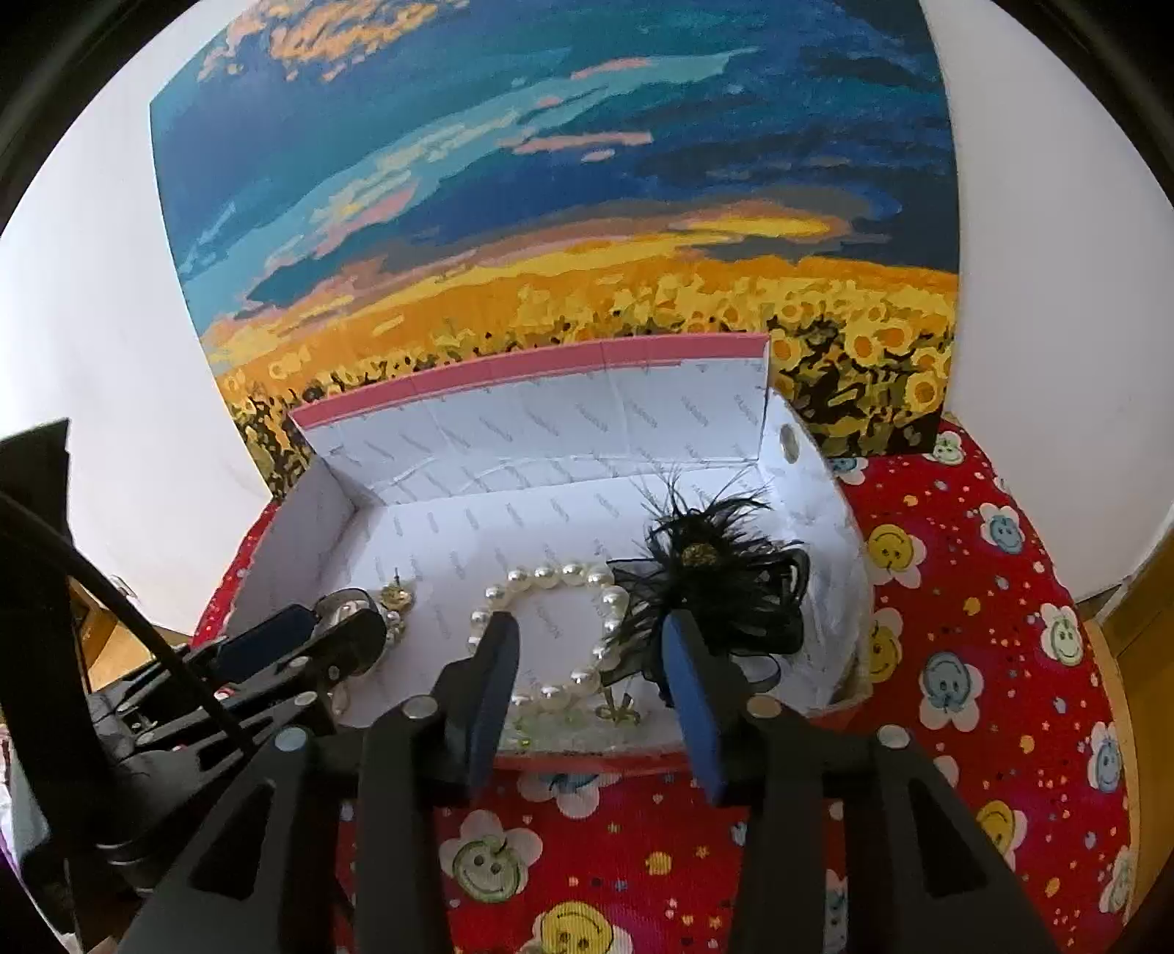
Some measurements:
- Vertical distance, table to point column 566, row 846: 0.0 cm
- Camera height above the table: 17.3 cm
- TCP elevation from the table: 5.8 cm
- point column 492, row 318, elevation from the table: 10.2 cm
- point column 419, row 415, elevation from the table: 6.4 cm
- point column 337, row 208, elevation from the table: 19.0 cm
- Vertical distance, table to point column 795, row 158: 16.8 cm
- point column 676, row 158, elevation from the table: 16.8 cm
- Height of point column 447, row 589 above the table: 0.0 cm
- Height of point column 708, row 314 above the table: 8.9 cm
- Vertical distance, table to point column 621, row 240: 13.0 cm
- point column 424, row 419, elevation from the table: 6.1 cm
